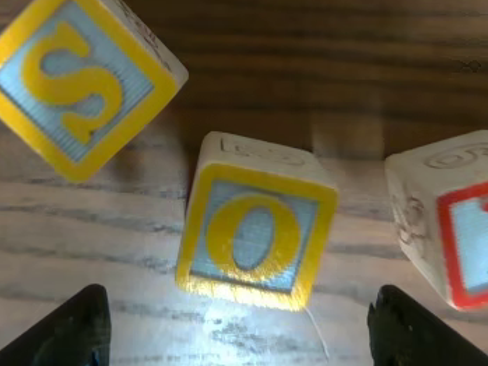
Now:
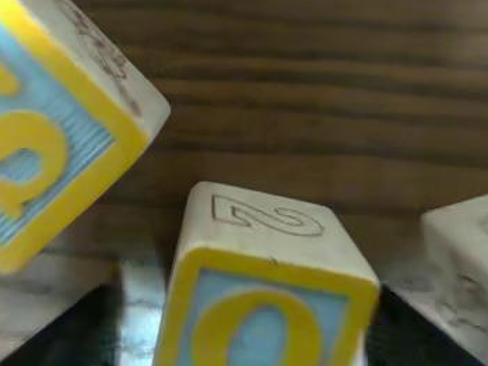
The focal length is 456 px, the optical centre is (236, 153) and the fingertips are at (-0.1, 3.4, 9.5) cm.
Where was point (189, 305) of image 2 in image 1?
[206, 206]
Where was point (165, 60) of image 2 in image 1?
[185, 38]
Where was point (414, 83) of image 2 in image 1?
[377, 55]
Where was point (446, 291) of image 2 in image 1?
[402, 215]
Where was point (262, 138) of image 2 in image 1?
[258, 100]
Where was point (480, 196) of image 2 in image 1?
[428, 144]
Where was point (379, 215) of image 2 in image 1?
[351, 160]
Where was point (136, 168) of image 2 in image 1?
[166, 114]
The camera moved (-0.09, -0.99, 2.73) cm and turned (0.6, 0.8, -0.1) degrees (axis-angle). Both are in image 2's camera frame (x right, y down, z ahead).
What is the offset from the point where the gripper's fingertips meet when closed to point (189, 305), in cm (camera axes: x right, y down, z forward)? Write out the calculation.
Same point in image 1: (206, 206)
Lens distortion: small
With the camera's turn undone = (206, 206) rotated by (-0.6, -0.8, 0.1) degrees = (199, 211)
Disparity in y = 211 − 305 = -94 px
Pixels from centre = 211 − 153 = 58 px
Depth = (focal length × move down − pixels from centre × move ahead) ÷ disparity = (456 × (-0.99) − 58 × 2.73) ÷ (-94) = (-451.44 − 158.34) ÷ (-94) = -609.78 ÷ (-94) = 6.5 cm
Right of the camera = (x − centre x) × depth ÷ focal length = (189 − 236) × 6.5 ÷ 456 = -0.7 cm
Down from the camera = (y − centre y) × depth ÷ focal length = (305 − 153) × 6.5 ÷ 456 = 2.2 cm
Offset = (right, down, depth) − fingertips = (-0.7, 2.2, 6.5) − (-0.1, 3.4, 9.5) = (-0.6, -1.2, -3.0) cm
Would the fingertips close on that exact spot? no
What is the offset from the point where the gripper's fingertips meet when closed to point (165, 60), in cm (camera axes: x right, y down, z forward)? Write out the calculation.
Same point in image 1: (185, 38)
Lens distortion: small
With the camera's turn undone = (185, 38) rotated by (-0.6, -0.8, 0.1) degrees = (179, 43)
Disparity in y = 43 − 60 = -17 px
Pixels from centre = 43 − 153 = -110 px
Depth = (focal length × move down − pixels from centre × move ahead) ÷ disparity = (456 × (-0.99) − (-110) × 2.73) ÷ (-17) = (-451.44 − (-300.3)) ÷ (-17) = -151.14 ÷ (-17) = 8.9 cm
Right of the camera = (x − centre x) × depth ÷ focal length = (165 − 236) × 8.9 ÷ 456 = -1.4 cm
Down from the camera = (y − centre y) × depth ÷ focal length = (60 − 153) × 8.9 ÷ 456 = -1.8 cm
Offset = (right, down, depth) − fingertips = (-1.4, -1.8, 8.9) − (-0.1, 3.4, 9.5) = (-1.3, -5.2, -0.6) cm
Would the fingertips close on that exact spot? no
